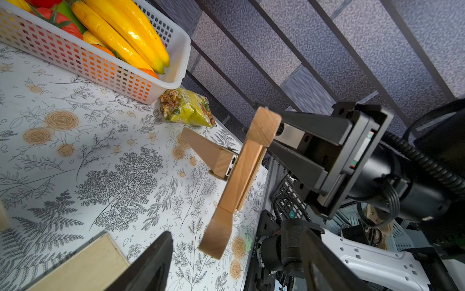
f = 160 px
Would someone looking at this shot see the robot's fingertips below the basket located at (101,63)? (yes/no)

yes

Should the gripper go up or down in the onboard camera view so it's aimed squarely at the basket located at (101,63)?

up

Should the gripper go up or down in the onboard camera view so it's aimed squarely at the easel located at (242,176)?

up

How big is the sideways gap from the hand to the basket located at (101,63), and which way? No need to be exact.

0.24 m to the left

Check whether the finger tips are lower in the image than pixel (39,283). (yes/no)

no

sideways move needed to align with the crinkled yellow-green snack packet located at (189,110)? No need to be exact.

0.11 m to the left

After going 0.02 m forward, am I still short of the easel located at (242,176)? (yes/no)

yes

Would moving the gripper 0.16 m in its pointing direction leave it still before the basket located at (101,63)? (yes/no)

yes

